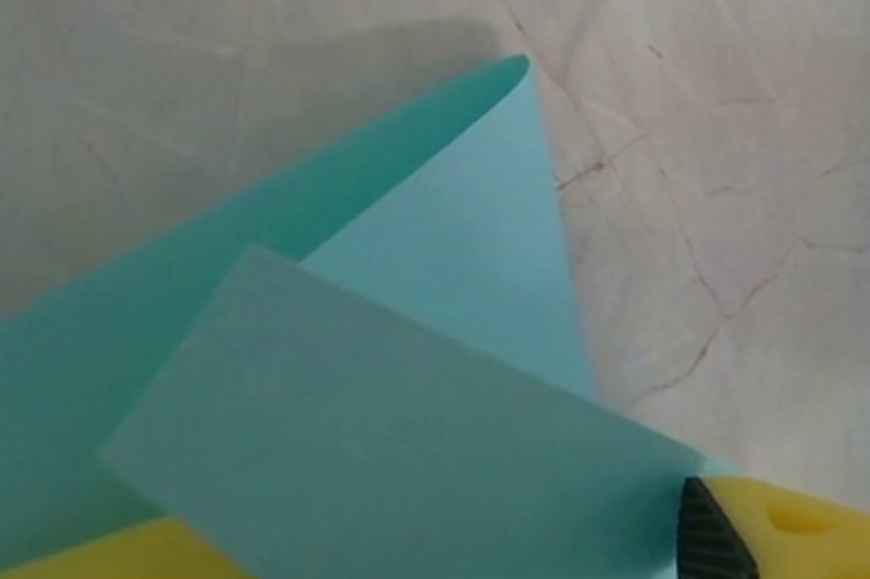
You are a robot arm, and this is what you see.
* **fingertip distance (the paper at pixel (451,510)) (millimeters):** 18
